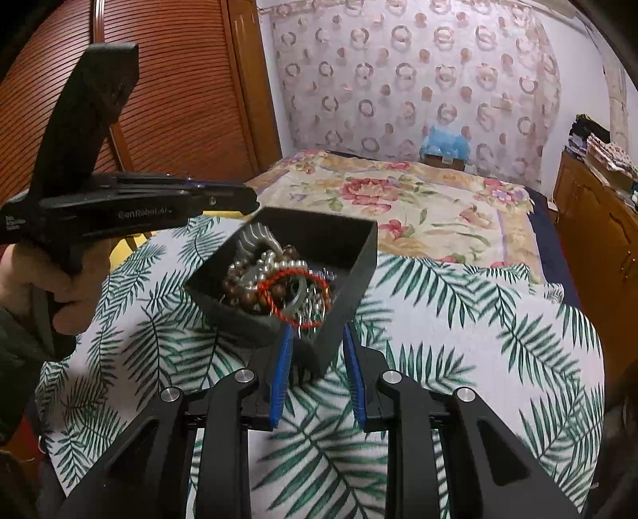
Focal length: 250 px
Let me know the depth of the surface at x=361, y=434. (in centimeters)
13.8 centimeters.

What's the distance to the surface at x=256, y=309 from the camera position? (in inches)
8.2 inches.

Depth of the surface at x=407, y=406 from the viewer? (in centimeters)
6.6 centimeters.

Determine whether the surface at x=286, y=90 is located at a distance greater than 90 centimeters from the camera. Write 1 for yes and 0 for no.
1

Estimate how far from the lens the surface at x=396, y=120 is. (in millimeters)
1588 millimeters.

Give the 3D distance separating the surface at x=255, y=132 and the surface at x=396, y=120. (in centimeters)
110.5 centimeters.

